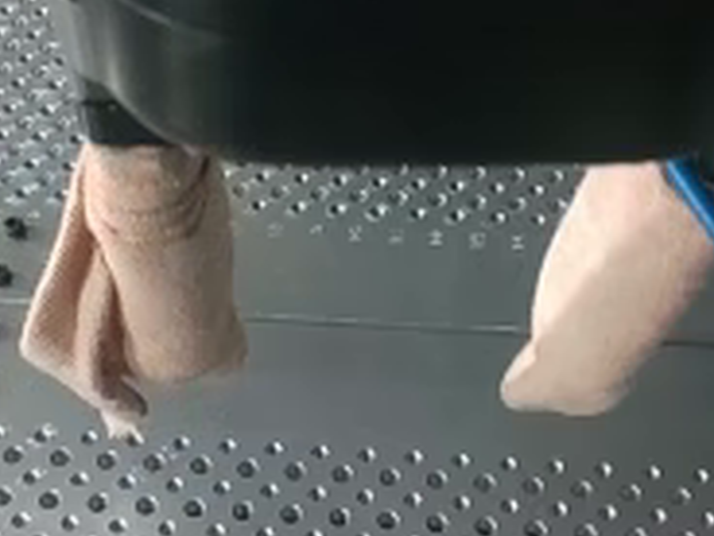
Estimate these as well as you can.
Q: Guess how far the spot at pixel (320, 483) is from the lens. Use m. Leave out the unit.
A: 0.491
Q: What distance is there between the spot at pixel (184, 456) and the spot at pixel (164, 409)? Use m. Leave out the unit.
A: 0.025
Q: is the spot at pixel (696, 433) further away than 0.7 m from cam
(yes/no)
A: no
Q: is the camera less than 1 m away from the spot at pixel (215, 421)
(yes/no)
A: yes
Q: Kindly provide the distance between the spot at pixel (215, 421) and the spot at pixel (320, 483). Use m. Leave out the unit.
A: 0.055
Q: What's the depth to the spot at pixel (184, 456)? Use m. Leave out the unit.
A: 0.497
Q: How far does the spot at pixel (401, 530) lie from the point of view of this shot? Use m. Leave out the unit.
A: 0.479
